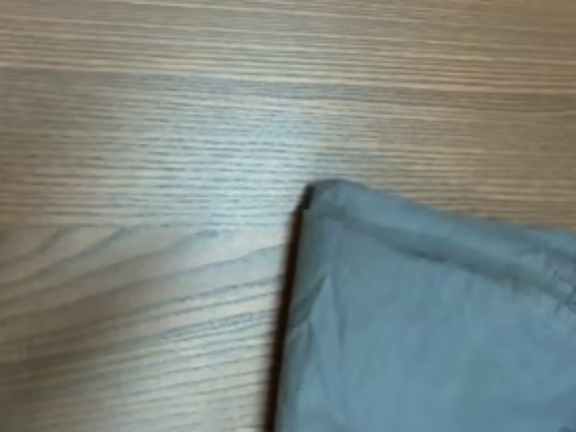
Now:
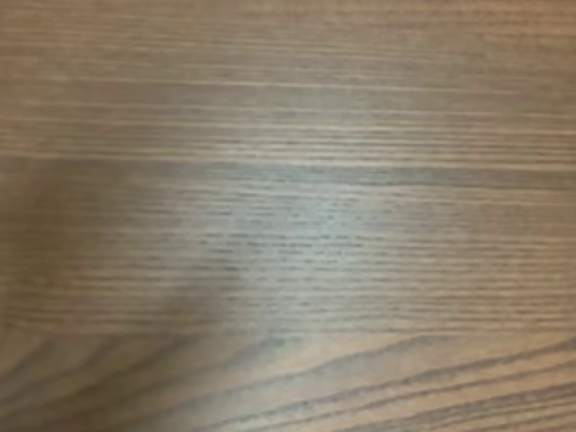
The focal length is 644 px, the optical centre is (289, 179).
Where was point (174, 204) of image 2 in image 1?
[117, 110]
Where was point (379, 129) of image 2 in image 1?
[301, 49]
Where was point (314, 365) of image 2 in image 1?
[242, 254]
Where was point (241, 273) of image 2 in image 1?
[178, 172]
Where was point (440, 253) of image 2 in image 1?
[353, 159]
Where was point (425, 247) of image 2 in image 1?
[340, 154]
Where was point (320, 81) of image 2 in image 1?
[249, 5]
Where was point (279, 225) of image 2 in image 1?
[211, 132]
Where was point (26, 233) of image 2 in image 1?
out of view
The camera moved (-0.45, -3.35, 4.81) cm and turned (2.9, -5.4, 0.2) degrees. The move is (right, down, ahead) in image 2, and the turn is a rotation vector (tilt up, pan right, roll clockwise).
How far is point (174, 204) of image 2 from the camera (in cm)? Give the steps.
In image 1: (117, 110)
Lens distortion: small
Corrected for the turn = (117, 110) rotated by (-2.9, 5.4, -0.2) degrees = (181, 144)
Shift in y = 144 − 204 = -60 px
Pixels from centre = 144 − 179 = -35 px
Depth = (focal length × move down − pixels from centre × move ahead) ÷ shift = (644 × (-3.35) − (-35) × 4.81) ÷ (-60) = (-2157.4 − (-168.35)) ÷ (-60) = -1989.05 ÷ (-60) = 33.2 cm
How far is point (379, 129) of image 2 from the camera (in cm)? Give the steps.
In image 1: (301, 49)
Lens distortion: small
Corrected for the turn = (301, 49) rotated by (-2.9, 5.4, -0.2) degrees = (361, 82)
Shift in y = 82 − 129 = -47 px
Pixels from centre = 82 − 179 = -97 px
Depth = (focal length × move down − pixels from centre × move ahead) ÷ shift = (644 × (-3.35) − (-97) × 4.81) ÷ (-47) = (-2157.4 − (-466.57)) ÷ (-47) = -1690.83 ÷ (-47) = 36.0 cm
